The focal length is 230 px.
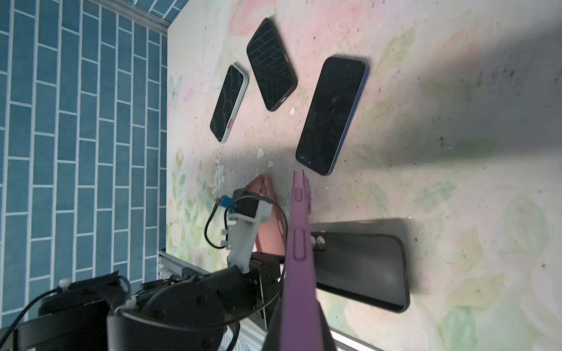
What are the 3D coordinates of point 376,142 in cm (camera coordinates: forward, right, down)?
(27.5, 12.0, -3.8)

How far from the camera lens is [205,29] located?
0.61 m

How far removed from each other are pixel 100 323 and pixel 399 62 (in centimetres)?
36.4

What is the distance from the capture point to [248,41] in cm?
47.4

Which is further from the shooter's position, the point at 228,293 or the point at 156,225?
the point at 156,225

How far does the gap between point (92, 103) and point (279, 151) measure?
644mm

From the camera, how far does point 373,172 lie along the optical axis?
0.905 ft

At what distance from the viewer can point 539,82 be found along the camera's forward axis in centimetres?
17.9

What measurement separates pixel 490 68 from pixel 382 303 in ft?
0.83

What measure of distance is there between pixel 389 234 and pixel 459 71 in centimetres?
17.5

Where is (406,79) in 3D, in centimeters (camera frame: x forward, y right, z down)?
(25.4, 14.5, -10.3)

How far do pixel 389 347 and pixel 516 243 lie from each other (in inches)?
6.69

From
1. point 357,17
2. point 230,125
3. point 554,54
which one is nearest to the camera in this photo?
point 554,54

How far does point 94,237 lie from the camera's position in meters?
0.68

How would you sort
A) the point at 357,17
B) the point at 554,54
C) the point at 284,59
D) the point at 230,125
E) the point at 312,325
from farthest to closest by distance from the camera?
the point at 230,125 > the point at 284,59 > the point at 357,17 > the point at 554,54 > the point at 312,325

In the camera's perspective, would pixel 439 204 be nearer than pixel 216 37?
Yes

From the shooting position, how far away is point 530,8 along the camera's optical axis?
185mm

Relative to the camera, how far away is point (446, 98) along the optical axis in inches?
8.87

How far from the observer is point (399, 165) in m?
0.26

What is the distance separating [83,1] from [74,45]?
0.427 ft

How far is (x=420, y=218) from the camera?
0.24 m

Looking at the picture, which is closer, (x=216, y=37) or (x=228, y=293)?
(x=228, y=293)

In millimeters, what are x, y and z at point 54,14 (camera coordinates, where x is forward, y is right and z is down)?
(663, -601, -402)
